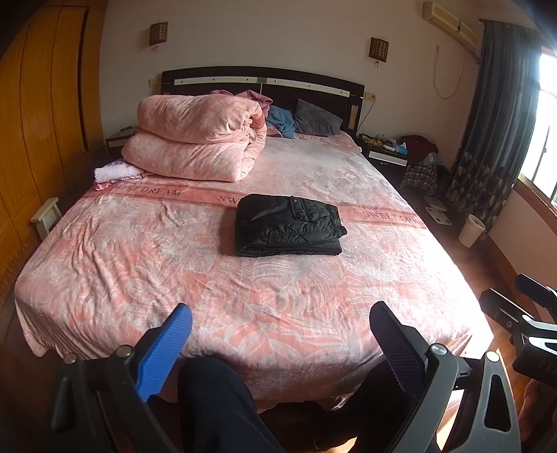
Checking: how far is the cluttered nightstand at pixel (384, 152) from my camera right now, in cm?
188.0 centimeters
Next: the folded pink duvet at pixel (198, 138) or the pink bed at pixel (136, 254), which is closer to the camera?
the pink bed
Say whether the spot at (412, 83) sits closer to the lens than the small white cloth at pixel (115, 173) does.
no
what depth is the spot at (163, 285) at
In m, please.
0.507 meters
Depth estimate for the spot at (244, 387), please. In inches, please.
13.4 inches
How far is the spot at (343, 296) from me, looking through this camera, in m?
0.545 meters
